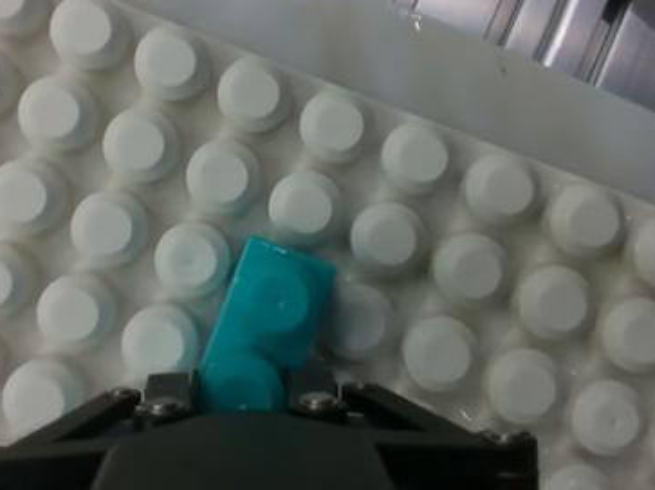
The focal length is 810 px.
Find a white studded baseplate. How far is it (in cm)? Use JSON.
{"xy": [571, 317], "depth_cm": 29.2}
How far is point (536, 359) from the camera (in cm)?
29.3
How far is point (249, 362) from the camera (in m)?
0.26
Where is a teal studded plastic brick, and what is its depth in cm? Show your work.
Location: (282, 281)
Edges: (219, 319), (305, 351)
Size in the image = sqrt((305 - 219)**2 + (351 - 319)**2) = 92 px
True size ~ 3.1 cm
Distance = focal length * true size / size in the image = 810 * 3.1 / 92 = 27.3 cm
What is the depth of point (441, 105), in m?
0.33
